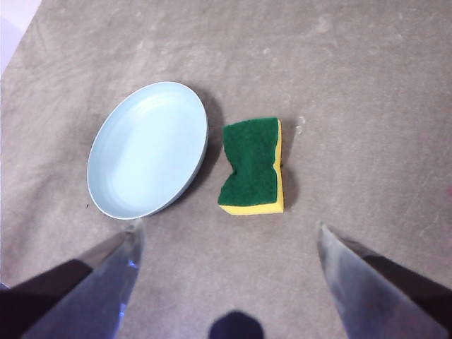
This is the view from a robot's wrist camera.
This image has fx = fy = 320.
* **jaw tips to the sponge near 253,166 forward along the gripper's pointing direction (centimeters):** 20
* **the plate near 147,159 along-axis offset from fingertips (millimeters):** 307
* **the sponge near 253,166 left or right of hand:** right
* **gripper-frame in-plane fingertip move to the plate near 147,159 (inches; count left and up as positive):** (5, -3)
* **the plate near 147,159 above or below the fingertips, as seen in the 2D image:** above
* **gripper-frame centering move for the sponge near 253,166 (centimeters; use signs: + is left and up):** (-2, -5)
